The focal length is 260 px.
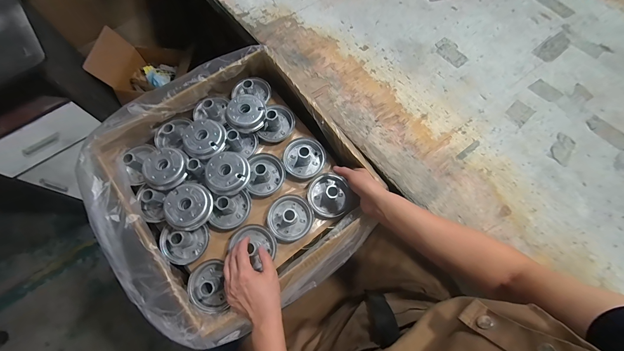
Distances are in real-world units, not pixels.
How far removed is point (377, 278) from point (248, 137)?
1.445ft

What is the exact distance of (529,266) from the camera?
0.346m

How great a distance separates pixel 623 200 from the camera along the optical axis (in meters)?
0.514

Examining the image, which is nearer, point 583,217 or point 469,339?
point 469,339

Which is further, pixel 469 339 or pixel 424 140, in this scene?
pixel 424 140

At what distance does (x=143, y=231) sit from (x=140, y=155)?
19.0cm

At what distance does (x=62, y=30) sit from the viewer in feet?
3.524

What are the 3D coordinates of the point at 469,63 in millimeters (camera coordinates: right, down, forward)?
(389, -275, 650)

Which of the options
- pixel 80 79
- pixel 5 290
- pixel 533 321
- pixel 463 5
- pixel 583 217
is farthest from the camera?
pixel 5 290

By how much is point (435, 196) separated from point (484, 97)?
0.927 ft

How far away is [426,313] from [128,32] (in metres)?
1.620

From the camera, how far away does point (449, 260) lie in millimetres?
400

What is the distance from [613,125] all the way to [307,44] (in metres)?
0.729

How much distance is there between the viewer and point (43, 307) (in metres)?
1.122

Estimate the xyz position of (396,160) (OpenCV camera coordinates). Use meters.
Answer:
(0.176, -0.031, 0.549)

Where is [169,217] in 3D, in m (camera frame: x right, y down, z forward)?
(-0.270, 0.080, 0.498)

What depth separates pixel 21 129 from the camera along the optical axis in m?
0.749

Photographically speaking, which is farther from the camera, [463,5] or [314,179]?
[463,5]

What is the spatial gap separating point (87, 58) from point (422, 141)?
4.429 feet

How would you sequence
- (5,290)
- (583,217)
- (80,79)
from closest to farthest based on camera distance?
(583,217)
(80,79)
(5,290)

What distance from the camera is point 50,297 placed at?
44.93 inches

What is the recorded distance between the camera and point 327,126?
55.4 centimetres

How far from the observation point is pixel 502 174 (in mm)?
534
